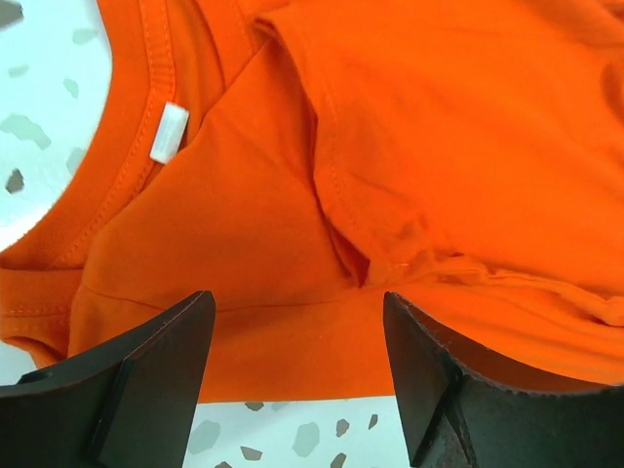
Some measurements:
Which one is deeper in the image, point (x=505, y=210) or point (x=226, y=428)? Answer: Point (x=505, y=210)
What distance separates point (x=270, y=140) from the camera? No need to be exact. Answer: ~194 millimeters
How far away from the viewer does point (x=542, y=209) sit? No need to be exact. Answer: ~257 millimeters
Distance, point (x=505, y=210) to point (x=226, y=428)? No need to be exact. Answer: ~216 millimeters
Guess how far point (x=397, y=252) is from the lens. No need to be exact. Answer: ~223 millimeters
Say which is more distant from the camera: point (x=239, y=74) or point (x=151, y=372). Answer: Point (x=239, y=74)
